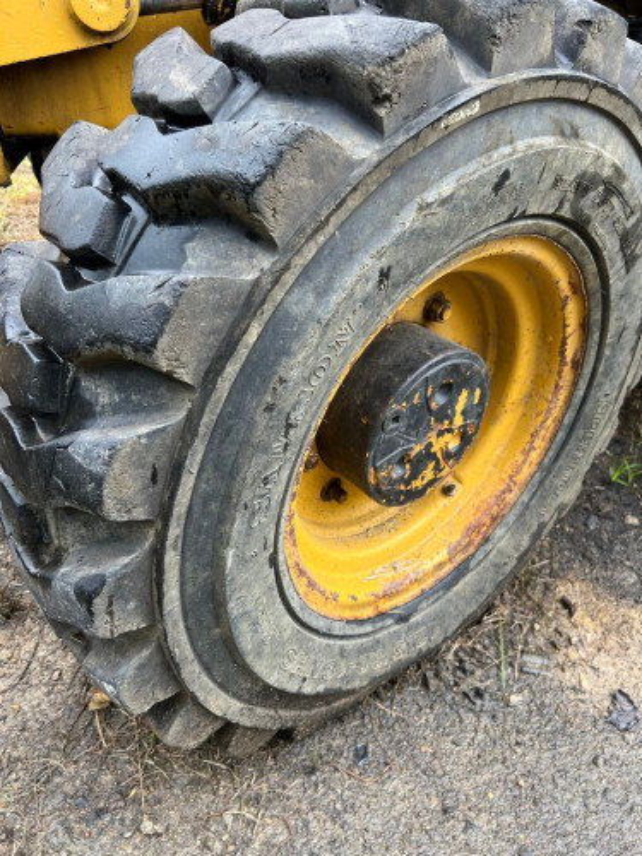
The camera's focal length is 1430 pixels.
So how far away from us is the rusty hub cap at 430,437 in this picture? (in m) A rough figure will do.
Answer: ~1.6 m
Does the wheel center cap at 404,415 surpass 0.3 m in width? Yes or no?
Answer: no
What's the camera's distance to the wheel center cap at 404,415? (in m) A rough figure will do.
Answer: ~1.6 m
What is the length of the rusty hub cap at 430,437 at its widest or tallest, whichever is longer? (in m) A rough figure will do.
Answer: ~0.5 m
